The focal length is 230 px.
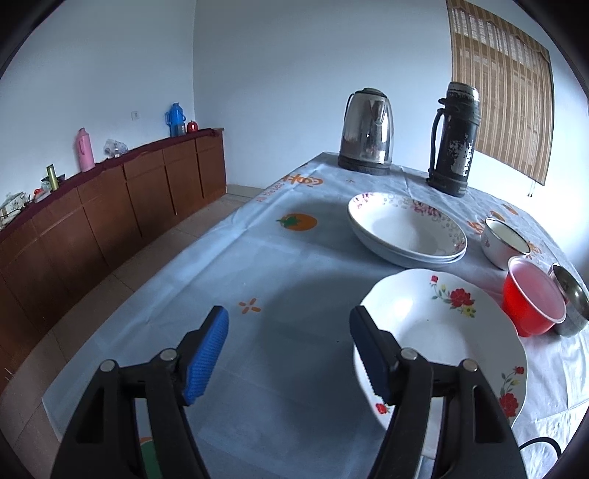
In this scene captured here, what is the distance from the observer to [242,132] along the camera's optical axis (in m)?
2.047

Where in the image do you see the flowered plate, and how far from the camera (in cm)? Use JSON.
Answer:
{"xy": [442, 332], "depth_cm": 16.2}

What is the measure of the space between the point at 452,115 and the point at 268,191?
1.748 ft

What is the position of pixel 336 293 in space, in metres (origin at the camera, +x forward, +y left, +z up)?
(0.212, -0.047, -0.040)

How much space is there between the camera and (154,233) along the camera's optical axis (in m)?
1.712

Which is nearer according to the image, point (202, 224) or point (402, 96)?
point (402, 96)

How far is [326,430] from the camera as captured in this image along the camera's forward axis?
110mm

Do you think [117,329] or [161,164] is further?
[161,164]

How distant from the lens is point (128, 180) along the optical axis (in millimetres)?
1321

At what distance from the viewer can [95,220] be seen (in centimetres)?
115.3

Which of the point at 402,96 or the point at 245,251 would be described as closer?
the point at 245,251

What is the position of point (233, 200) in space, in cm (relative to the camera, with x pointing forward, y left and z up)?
(237.6, 59.5, 56.4)

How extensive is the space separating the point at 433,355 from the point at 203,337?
0.176m

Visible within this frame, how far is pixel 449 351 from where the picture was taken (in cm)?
14.5

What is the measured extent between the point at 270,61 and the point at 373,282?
2.192 meters

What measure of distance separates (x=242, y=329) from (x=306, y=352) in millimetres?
56

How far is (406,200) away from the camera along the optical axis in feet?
1.077

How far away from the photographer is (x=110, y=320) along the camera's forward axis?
0.542ft
